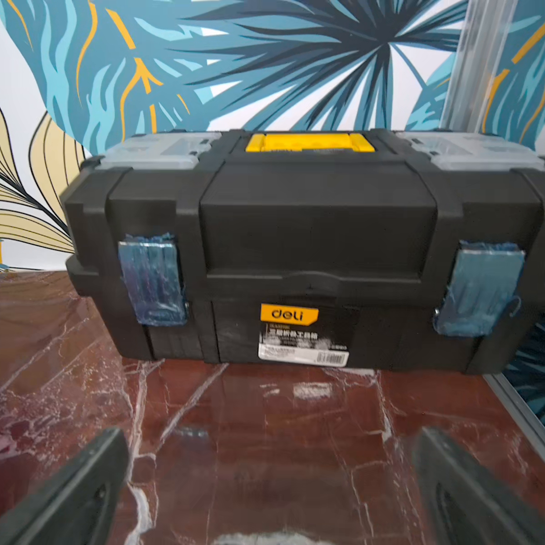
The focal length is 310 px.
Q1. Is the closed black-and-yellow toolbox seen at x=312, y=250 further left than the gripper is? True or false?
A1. false

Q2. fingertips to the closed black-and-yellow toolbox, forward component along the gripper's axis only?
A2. 15.4 centimeters

